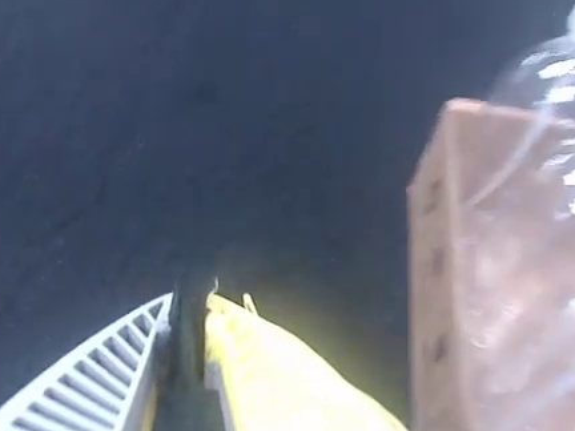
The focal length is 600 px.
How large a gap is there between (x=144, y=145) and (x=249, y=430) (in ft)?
0.651

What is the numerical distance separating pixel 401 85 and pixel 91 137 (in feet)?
0.513

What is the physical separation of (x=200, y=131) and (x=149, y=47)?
0.210ft

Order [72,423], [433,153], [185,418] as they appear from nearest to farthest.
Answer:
[72,423] → [185,418] → [433,153]

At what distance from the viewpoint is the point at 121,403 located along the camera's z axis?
0.306 feet

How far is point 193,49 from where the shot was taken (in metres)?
0.309

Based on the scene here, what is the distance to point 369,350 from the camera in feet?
0.742

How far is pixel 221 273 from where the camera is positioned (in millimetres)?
236

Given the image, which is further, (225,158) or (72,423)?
(225,158)

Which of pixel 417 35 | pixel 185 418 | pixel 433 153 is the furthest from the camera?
pixel 417 35

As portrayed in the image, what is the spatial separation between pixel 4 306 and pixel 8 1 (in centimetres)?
18.3

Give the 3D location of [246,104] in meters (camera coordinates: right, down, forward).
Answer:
(-0.020, -0.054, 0.291)

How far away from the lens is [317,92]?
0.302 m

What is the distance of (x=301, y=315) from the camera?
230mm

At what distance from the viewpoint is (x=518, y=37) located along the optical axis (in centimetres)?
35.2

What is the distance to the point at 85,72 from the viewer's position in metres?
0.291

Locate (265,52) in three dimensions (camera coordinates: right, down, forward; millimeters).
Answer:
(-11, -85, 315)

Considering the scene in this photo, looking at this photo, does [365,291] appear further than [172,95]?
No

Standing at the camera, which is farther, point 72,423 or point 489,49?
point 489,49

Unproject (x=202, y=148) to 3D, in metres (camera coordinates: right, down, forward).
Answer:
(-0.038, -0.030, 0.271)

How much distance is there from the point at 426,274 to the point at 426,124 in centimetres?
10.1

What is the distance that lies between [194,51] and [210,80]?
0.023 metres

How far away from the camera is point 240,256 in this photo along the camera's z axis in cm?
24.2
